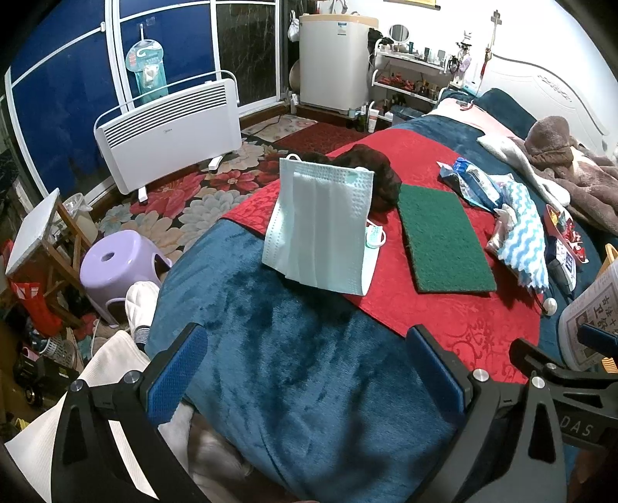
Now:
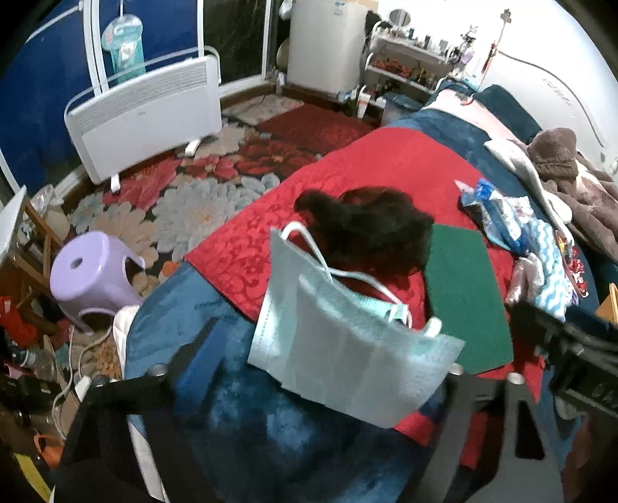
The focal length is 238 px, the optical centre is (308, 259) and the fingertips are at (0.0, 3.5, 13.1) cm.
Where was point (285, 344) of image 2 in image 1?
[288, 235]
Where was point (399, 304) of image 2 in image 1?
[375, 226]
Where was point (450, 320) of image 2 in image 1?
[428, 250]
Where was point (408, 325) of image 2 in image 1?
[382, 239]
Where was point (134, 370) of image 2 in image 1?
[166, 300]
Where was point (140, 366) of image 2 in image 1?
[172, 295]
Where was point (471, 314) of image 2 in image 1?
[448, 248]
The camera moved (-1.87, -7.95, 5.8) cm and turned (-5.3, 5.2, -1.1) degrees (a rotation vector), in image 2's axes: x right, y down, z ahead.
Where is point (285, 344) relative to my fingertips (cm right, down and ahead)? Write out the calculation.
Same point in image 1: (288, 235)
Lens distortion: small
Without the rotation = (288, 235) rotated by (5.3, -5.2, 1.1) degrees = (266, 211)
Shift in y = 211 - 344 = -133 px
Pixels from centre = 211 - 259 = -48 px
Depth = (focal length * move down - pixels from centre * move ahead) / shift = (238 * (-7.95) - (-48) * 5.8) / (-133) = (-1892.1 - (-278.4)) / (-133) = -1613.7 / (-133) = 12.1 cm
Right of the camera: about -1.2 cm
Down from the camera: about 4.5 cm
From the fingertips = (right, down, depth) - fingertips = (-1.2, 4.5, 12.1) - (0.0, 3.5, 13.1) = (-1.2, 1.0, -1.0) cm
Between the fingers? yes
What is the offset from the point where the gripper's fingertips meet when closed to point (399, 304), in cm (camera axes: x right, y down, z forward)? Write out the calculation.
Same point in image 1: (375, 226)
Lens distortion: small
Without the rotation = (375, 226) rotated by (5.3, -5.2, 1.1) degrees = (354, 205)
Shift in y = 205 - 304 = -99 px
Pixels from centre = 205 - 259 = -54 px
Depth = (focal length * move down - pixels from centre * move ahead) / shift = (238 * (-7.95) - (-54) * 5.8) / (-99) = (-1892.1 - (-313.2)) / (-99) = -1578.9 / (-99) = 15.9 cm
Right of the camera: about 6.5 cm
Down from the camera: about 3.3 cm
From the fingertips = (right, down, depth) - fingertips = (6.5, 3.3, 15.9) - (0.0, 3.5, 13.1) = (6.5, -0.2, 2.8) cm
Between the fingers? no
